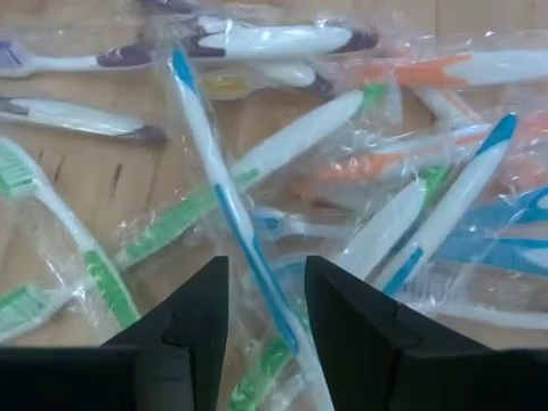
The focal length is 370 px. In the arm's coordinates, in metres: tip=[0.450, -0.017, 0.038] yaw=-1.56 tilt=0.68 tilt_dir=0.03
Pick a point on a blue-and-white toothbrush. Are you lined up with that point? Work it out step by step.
Blue-and-white toothbrush: pixel (231, 211)
Going straight down, the gripper lands at: (268, 283)
Error right in the picture: about -0.013 m
Error up in the picture: about 0.024 m
Picture right, in the arm's axes = (cos(yaw), sin(yaw)) = (cos(-1.56), sin(-1.56)) = (0.011, -1.000)
Picture up, in the arm's axes = (-sin(yaw), cos(yaw)) = (1.000, 0.011)
Move = error right * picture right + error up * picture up = -0.013 * (0.011, -1.000) + 0.024 * (1.000, 0.011) = (0.024, 0.013) m
Target = tip + move = (0.450, -0.017) + (0.024, 0.013) = (0.474, -0.004) m
Distance to move = sqrt(0.024^2 + 0.013^2) = 0.027 m
Lined up (within 0.02 m)? 0.027 >= 0.02, so no
